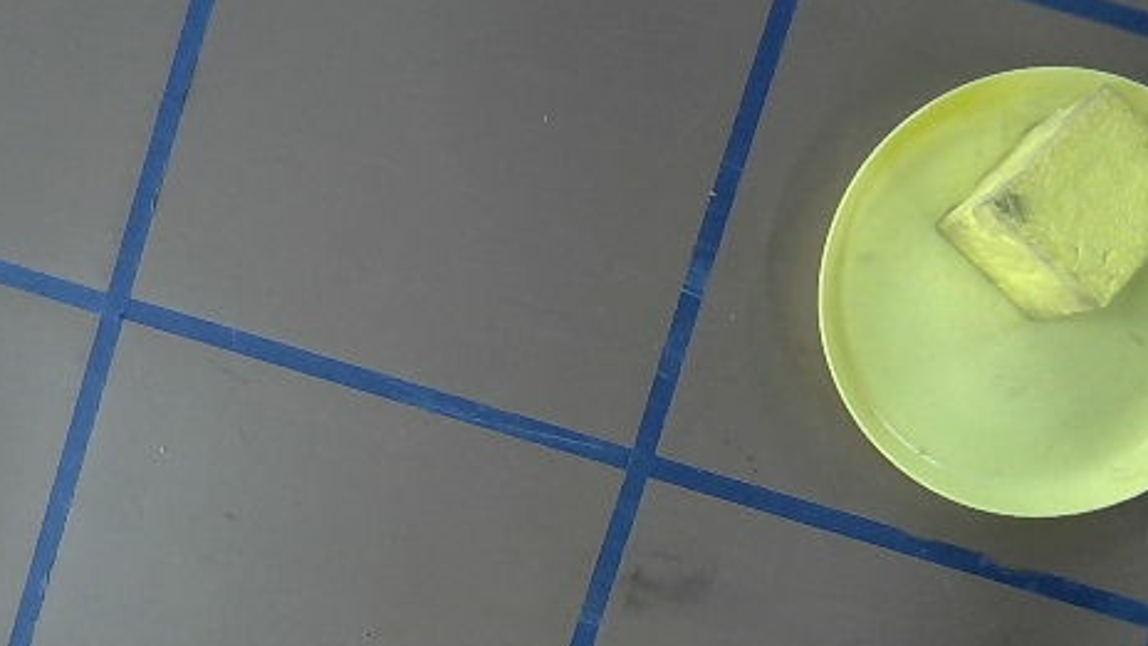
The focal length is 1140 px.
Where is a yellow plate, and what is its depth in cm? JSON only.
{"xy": [1015, 414], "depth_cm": 49.4}
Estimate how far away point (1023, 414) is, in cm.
49.4
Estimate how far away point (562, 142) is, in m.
0.502
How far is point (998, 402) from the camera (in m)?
0.494
